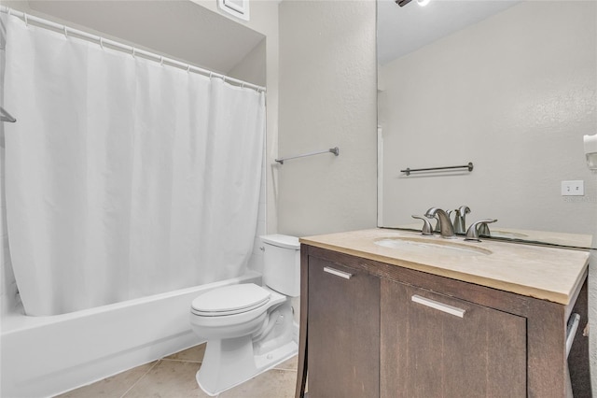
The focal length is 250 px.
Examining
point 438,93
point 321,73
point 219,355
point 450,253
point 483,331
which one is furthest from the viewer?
point 321,73

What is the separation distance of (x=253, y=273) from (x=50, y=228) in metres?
1.24

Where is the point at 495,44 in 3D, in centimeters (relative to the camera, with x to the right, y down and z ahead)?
(75, -59, 96)

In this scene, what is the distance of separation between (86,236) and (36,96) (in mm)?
748

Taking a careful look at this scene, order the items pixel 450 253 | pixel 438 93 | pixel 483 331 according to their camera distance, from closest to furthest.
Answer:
pixel 483 331
pixel 450 253
pixel 438 93

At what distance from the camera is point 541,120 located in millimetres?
867

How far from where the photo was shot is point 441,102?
1.12 m

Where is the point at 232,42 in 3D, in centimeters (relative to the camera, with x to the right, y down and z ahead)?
(-54, -127, 206)

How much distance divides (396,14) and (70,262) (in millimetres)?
2161

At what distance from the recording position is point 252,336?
150 centimetres

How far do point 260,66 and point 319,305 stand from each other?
191 cm

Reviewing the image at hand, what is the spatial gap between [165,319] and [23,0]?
2.15 metres

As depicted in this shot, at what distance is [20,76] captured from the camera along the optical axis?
122cm

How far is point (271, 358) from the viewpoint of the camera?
1.52 meters

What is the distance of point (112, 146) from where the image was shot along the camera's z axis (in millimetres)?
1467

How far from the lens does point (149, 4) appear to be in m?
1.66

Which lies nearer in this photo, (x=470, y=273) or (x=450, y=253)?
(x=470, y=273)

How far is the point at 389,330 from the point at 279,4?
94.5 inches

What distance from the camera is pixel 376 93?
1365mm

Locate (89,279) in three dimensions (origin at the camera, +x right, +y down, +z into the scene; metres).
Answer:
(-1.17, 0.45, 1.41)

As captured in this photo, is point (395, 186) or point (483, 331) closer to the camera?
point (483, 331)

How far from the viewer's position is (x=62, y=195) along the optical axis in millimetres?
1347

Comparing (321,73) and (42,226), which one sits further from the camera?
(321,73)
